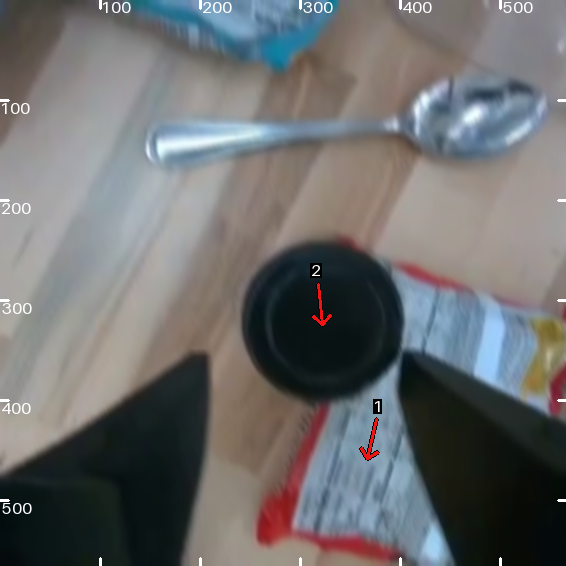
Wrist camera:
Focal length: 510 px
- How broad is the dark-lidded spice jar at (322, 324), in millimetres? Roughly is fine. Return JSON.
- {"answer_mm": 45}
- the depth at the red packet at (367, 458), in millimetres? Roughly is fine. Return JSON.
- {"answer_mm": 209}
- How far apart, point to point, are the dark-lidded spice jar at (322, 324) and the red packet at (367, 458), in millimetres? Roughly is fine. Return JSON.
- {"answer_mm": 95}
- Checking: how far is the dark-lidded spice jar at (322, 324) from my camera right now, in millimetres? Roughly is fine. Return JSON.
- {"answer_mm": 140}
